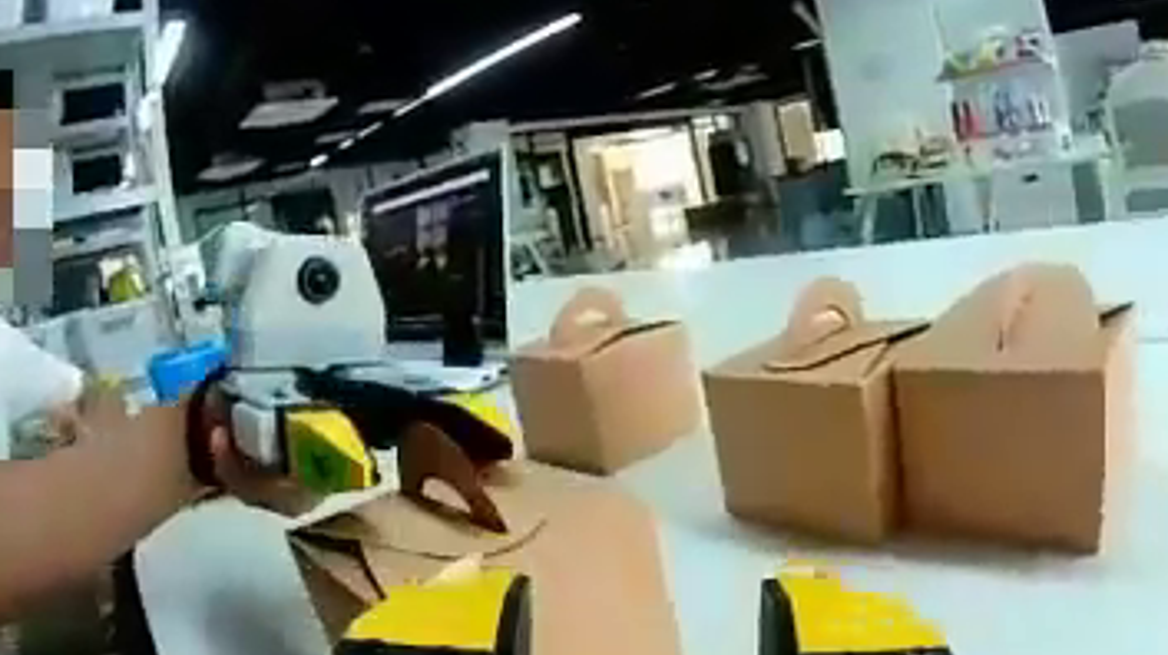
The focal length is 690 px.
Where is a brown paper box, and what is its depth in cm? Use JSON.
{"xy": [603, 388], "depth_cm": 43.5}
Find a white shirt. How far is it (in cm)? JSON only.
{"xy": [1163, 74], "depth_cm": 203.6}
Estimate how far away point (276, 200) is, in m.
5.208
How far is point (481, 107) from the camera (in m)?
5.151
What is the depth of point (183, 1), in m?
3.312
